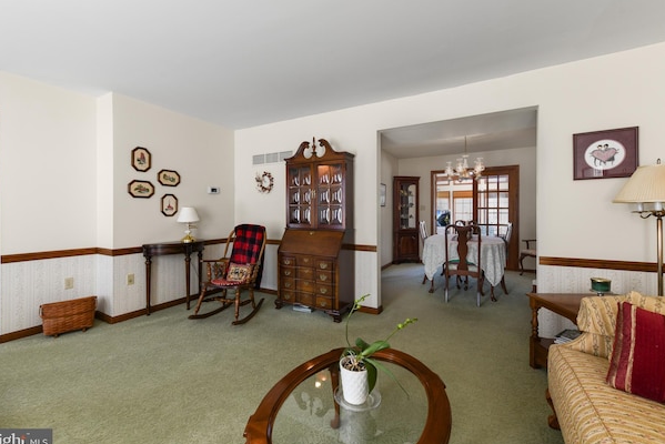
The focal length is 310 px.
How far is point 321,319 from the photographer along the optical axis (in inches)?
134

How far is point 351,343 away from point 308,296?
88cm

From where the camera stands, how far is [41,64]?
2580 millimetres

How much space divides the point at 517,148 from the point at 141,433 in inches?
270

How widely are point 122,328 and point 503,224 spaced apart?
6552mm

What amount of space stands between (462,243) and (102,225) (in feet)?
14.1

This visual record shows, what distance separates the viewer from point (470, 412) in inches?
72.3

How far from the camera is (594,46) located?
2.32 metres

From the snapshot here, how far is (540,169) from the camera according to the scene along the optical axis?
2764mm

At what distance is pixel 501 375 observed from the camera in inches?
87.8

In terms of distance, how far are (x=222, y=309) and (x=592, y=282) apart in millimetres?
3474

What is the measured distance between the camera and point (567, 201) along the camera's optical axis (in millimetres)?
2630

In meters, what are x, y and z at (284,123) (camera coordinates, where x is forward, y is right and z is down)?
(4.18, -0.66, -1.36)

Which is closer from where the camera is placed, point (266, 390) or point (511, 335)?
point (266, 390)

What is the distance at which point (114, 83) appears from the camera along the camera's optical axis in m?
2.97

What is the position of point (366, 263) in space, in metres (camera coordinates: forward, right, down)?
(3.65, 0.41, 0.49)

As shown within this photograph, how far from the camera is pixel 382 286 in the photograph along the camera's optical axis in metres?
4.86

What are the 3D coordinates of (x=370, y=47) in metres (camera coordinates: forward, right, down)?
(2.31, 0.29, -1.34)

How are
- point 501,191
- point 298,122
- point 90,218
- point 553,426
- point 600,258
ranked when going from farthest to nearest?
point 501,191
point 298,122
point 90,218
point 600,258
point 553,426

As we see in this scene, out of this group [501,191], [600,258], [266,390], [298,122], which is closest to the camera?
[266,390]

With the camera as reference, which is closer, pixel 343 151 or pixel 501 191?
pixel 343 151

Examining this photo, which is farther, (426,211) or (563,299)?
(426,211)

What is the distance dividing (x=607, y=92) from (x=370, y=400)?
2.97 m
